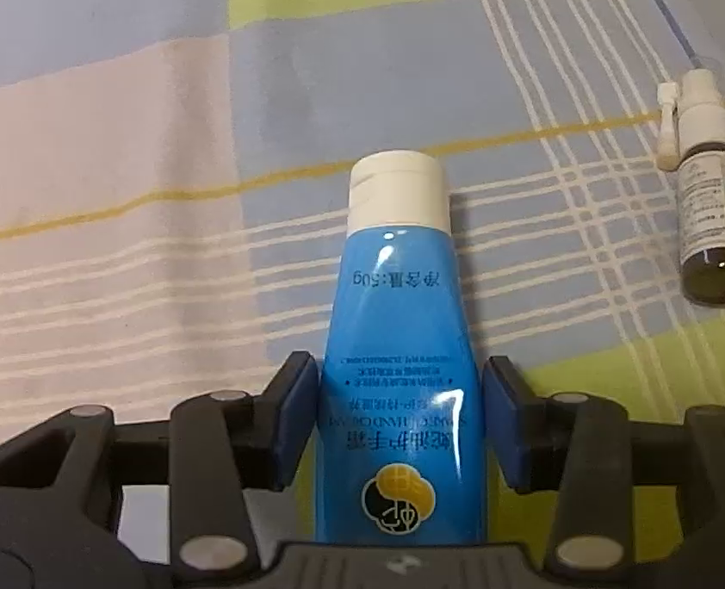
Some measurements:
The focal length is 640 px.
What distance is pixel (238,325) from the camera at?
18.2 centimetres

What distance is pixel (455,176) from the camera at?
19.7 centimetres

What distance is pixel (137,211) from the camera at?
19.7 centimetres

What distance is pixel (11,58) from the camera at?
22.7 centimetres

